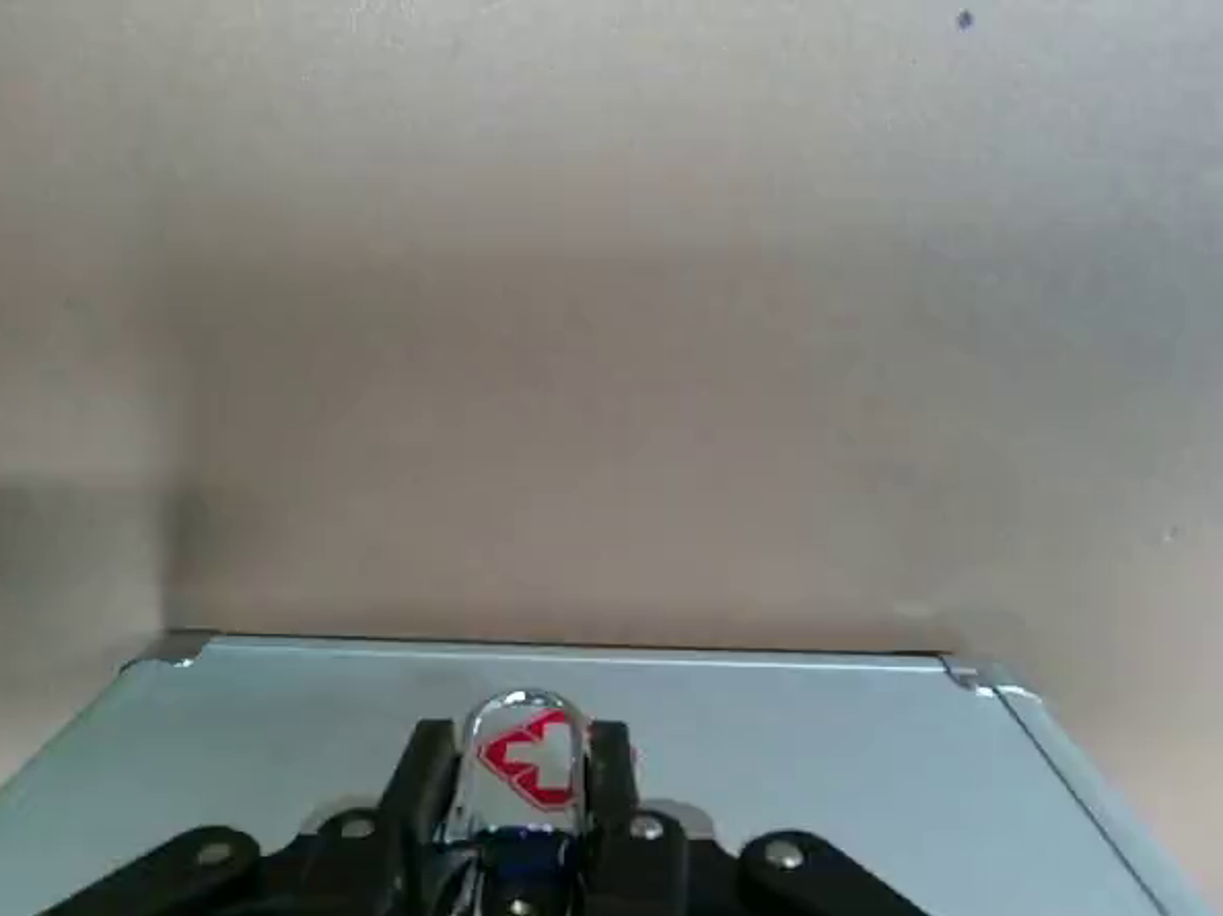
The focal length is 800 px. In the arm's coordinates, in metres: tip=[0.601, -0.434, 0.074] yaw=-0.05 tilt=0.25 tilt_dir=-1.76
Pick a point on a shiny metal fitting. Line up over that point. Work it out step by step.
Shiny metal fitting: pixel (530, 760)
Going straight down, the gripper lands at: (525, 764)
Offset right in the picture ≈ 0.000 m
Offset up in the picture ≈ -0.008 m
Picture right, in the arm's axes = (cos(yaw), sin(yaw)) = (cos(-0.05), sin(-0.05)) = (0.999, -0.050)
Picture up, in the arm's axes = (-sin(yaw), cos(yaw)) = (0.050, 0.999)
Move = offset right × picture right + offset up × picture up = 0.000 × (0.999, -0.050) + (-0.008) × (0.050, 0.999) = (0.000, -0.008) m
Goal = tip + move = (0.601, -0.434) + (0.000, -0.008) = (0.601, -0.442) m
Length of the move = √(0.000² + (-0.008)²) = 0.008 m
Already lined up (within 0.02 m)? 0.008 < 0.02, so yes
